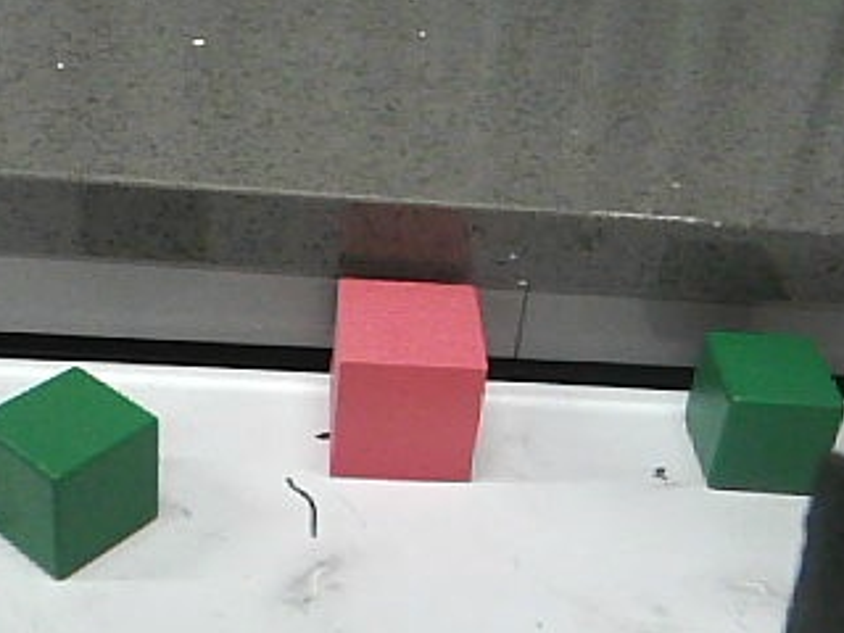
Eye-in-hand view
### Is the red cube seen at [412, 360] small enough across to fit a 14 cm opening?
Yes

